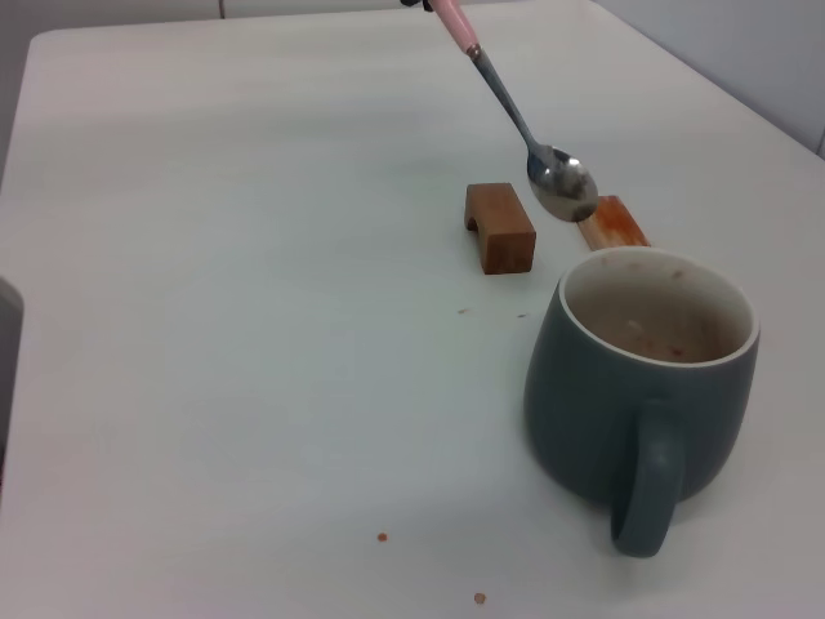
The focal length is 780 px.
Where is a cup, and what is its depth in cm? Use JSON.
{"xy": [640, 377], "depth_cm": 29.5}
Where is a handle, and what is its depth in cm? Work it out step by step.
Position in the image: (649, 493)
Edge pixels: (631, 554), (671, 411)
Size in the image = √((671 − 631)² + (554 − 411)²) = 148 px
Physical size ≈ 5.6 cm
Depth = focal length × physical size ÷ size in the image = 780 × 5.6 ÷ 148 = 29.5 cm
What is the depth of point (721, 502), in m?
0.350
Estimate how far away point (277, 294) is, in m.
0.453
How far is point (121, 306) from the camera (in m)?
0.438
